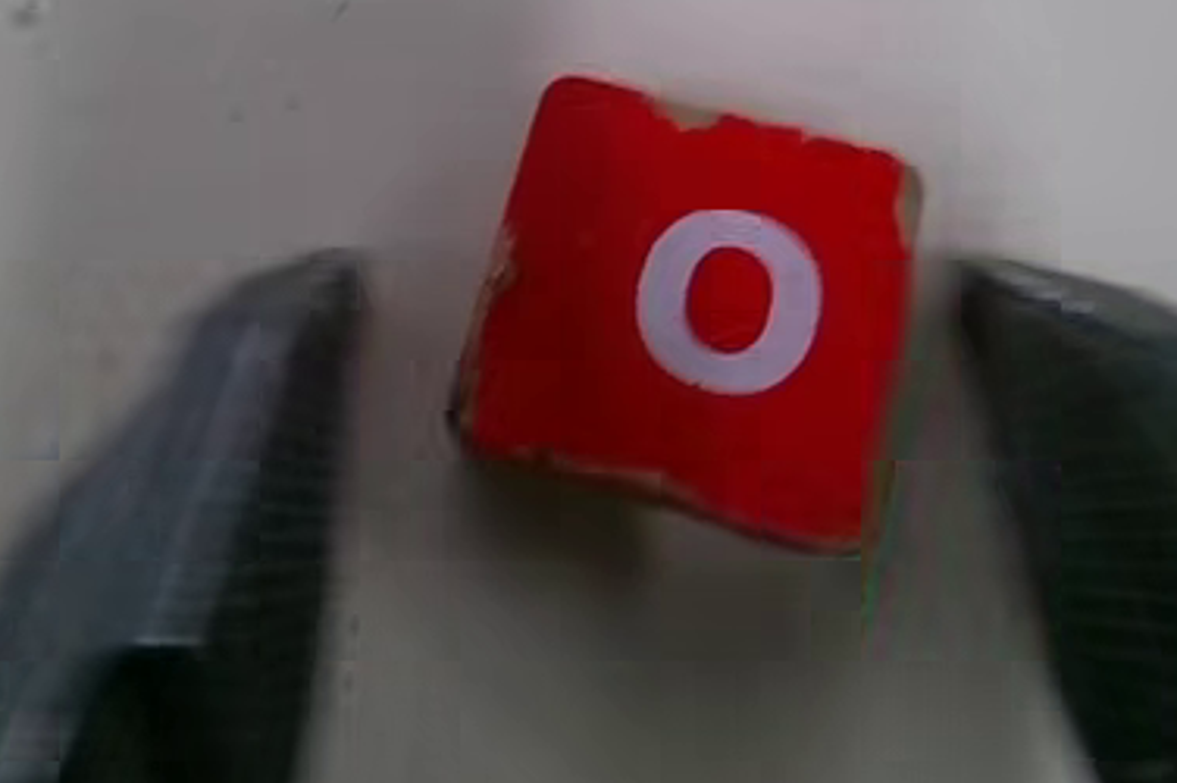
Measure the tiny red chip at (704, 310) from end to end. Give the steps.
Real span ≈ 3.1 cm
Edges: (495, 254), (896, 363)
Apparent span = √((896 - 495)² + (363 - 254)²) = 416 px
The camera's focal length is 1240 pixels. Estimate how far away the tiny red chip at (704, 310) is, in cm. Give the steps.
Depth = focal length × real span / apparent span = 1240 × 3.1 / 416 = 9.2 cm
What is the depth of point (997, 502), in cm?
9.9
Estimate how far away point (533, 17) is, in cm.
11.6
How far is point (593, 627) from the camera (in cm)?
9.7
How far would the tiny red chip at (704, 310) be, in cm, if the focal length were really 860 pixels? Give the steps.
Depth = focal length × real span / apparent span = 860 × 3.1 / 416 = 6.4 cm
